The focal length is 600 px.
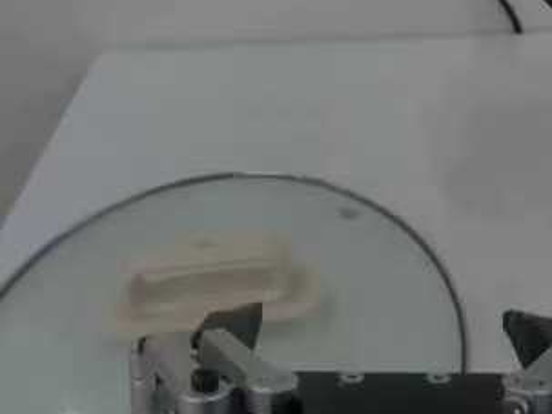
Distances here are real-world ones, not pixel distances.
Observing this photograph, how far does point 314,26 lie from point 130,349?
16.08 inches

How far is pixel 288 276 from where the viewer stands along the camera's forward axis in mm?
336

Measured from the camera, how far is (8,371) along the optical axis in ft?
1.16

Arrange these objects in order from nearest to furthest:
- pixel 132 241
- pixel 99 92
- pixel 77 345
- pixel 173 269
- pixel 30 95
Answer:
pixel 173 269, pixel 77 345, pixel 132 241, pixel 99 92, pixel 30 95

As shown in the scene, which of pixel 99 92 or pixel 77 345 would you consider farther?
pixel 99 92

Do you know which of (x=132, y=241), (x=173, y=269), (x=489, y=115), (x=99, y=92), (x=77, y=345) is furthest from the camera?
(x=99, y=92)

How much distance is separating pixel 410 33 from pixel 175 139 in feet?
0.95

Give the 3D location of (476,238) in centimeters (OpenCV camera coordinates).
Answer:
(13.9, 2.1, 40.3)

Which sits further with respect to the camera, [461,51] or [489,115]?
[461,51]

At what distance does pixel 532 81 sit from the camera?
0.55 m

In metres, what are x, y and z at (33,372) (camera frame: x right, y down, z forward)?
(-0.131, 0.090, 0.351)

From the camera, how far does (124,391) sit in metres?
0.34

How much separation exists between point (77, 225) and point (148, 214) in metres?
0.05

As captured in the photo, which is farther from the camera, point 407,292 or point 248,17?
point 248,17

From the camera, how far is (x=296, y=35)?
2.105 ft

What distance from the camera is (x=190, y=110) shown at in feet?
1.83

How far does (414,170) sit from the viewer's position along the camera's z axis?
0.46 metres

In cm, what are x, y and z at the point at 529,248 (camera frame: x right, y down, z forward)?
(17.2, 2.9, 39.0)

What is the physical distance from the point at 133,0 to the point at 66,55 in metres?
0.10

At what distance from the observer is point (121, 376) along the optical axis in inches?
13.50

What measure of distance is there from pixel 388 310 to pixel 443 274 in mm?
46

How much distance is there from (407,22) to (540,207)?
0.29 meters

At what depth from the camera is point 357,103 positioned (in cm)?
54.5
